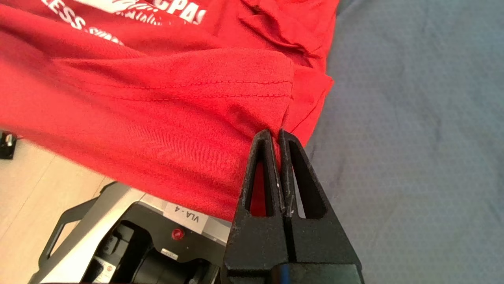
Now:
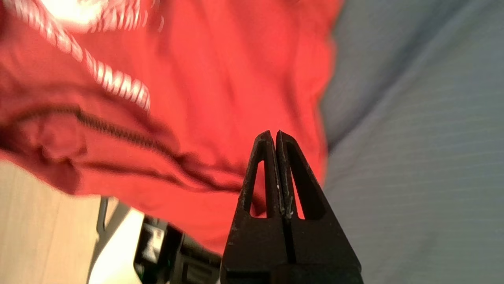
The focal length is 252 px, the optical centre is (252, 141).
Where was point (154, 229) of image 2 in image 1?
[106, 263]
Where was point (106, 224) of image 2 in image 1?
[53, 252]
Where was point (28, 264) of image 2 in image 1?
out of view
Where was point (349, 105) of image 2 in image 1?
hidden
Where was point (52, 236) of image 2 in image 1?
out of view
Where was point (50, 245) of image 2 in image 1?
out of view
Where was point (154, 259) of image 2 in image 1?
out of view
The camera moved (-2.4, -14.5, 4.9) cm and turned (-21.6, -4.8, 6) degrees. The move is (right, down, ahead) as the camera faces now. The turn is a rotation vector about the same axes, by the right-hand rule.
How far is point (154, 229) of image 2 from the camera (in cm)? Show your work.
Match in image 1: (106, 263)
Lens distortion: small
With the camera's turn undone = (106, 263) rotated by (21.6, 4.8, -6) degrees = (153, 168)
Shift in y = 168 - 229 = -61 px
Pixels from centre = 168 - 141 = 27 px
Depth = (focal length · move down - pixels from centre · move ahead) / shift = (252 · (-14.5) - 27 · 4.9) / (-61) = (-3654 - 132.3) / (-61) = -3786.3 / (-61) = 62.1 cm
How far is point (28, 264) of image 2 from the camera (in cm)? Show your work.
Match in image 1: out of view, so can't triangulate
Depth ≈ 99.0 cm
